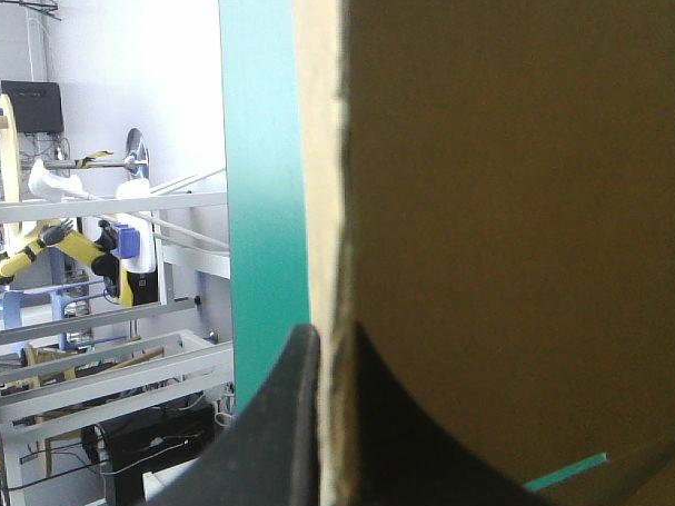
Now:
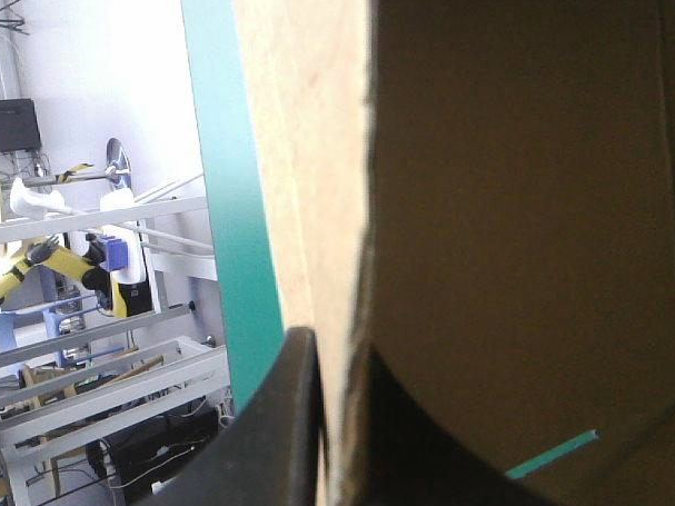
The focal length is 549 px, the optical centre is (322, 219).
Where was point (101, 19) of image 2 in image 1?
[133, 10]
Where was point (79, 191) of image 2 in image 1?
[97, 178]
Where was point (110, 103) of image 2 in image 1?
[135, 94]
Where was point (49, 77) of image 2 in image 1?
[77, 63]
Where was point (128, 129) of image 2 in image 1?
[150, 121]
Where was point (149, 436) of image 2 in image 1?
[144, 426]
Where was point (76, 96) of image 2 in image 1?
[101, 84]
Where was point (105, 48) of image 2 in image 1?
[134, 39]
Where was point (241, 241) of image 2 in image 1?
[258, 240]
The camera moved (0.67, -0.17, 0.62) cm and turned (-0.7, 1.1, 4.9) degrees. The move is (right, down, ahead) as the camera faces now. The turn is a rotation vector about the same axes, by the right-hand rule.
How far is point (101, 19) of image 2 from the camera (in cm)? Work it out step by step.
In image 1: (133, 10)
Lens distortion: small
With the camera's turn undone = (133, 10) rotated by (0.7, -1.1, -4.9) degrees = (103, 18)
Disparity in x = 103 − 101 = 2 px, too small to triangulate
Estimated depth ≈ 283.9 cm
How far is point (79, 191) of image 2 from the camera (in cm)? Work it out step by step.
In image 1: (97, 178)
Lens distortion: small
With the camera's turn undone = (97, 178) rotated by (0.7, -1.1, -4.9) degrees = (81, 191)
Disparity in x = 81 − 79 = 2 px, too small to triangulate
Estimated depth ≈ 340.7 cm
